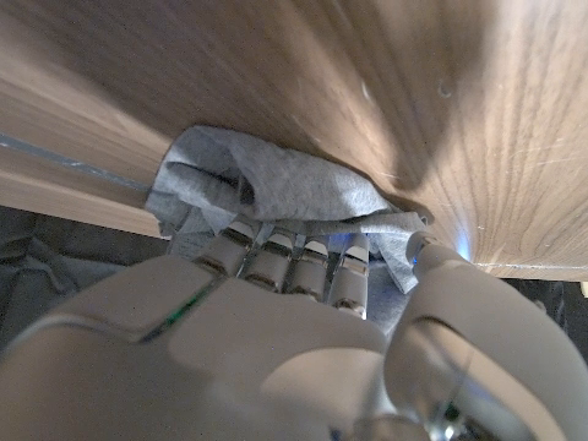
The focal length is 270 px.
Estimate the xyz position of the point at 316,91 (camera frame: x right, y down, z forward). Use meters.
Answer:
(0.009, -0.043, 0.098)

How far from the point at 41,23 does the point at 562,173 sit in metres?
0.219

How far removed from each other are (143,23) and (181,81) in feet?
0.067

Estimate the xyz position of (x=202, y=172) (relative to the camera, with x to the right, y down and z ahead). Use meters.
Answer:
(-0.041, -0.021, 0.133)

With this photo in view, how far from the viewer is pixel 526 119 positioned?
0.096 meters

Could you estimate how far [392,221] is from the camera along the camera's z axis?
141 mm

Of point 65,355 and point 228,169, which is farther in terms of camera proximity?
point 228,169

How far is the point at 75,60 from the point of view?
0.103 meters

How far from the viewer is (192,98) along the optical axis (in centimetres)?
11.1

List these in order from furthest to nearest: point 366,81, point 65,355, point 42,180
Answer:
point 42,180
point 366,81
point 65,355

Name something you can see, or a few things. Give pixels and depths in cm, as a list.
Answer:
- crumpled shorts (272, 184): 11.6 cm

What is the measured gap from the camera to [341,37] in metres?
0.077

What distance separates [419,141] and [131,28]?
0.357 ft

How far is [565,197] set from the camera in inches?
5.93

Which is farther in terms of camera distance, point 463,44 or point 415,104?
point 415,104

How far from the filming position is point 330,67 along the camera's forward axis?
3.46 inches

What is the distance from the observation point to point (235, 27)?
3.18 inches

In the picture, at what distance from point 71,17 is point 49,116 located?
0.230 ft
